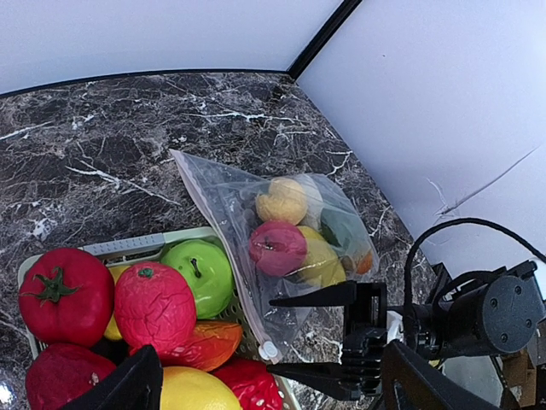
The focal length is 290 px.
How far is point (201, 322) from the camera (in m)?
0.252
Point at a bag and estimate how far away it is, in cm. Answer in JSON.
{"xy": [294, 237], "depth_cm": 37.4}
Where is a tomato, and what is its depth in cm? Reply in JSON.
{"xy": [66, 288], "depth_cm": 16.4}
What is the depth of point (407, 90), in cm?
65.6
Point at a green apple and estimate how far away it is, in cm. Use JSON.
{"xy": [200, 260], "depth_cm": 25.9}
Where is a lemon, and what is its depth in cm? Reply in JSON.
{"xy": [190, 389], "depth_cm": 17.6}
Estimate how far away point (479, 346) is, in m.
0.155
